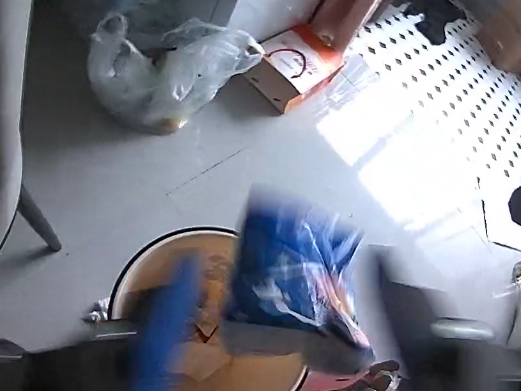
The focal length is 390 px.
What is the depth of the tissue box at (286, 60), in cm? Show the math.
True size: about 21.1 cm
Endpoints: (267, 41), (317, 89)
Apparent size = sqrt((317 - 267)^2 + (89 - 41)^2) = 69 px
Depth = focal length * true size / apparent size = 390 * 21.1 / 69 = 119.3 cm
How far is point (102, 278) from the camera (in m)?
0.73
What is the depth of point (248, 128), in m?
1.09
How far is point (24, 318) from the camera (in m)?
0.61
